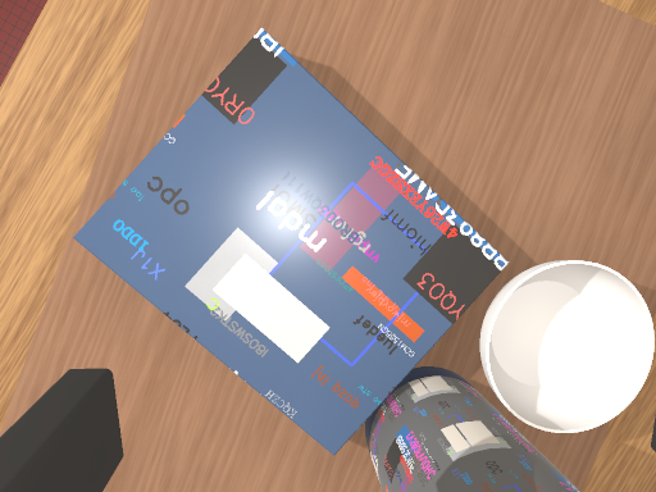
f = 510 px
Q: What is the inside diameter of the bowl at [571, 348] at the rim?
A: 3.1 in.
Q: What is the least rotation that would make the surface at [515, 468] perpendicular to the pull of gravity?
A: 90°.
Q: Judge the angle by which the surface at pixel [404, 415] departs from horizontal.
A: 90°.
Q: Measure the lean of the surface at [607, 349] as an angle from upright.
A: 40°.
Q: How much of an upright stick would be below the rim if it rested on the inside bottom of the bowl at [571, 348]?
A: 1.0 in.
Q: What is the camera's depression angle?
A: 83°.
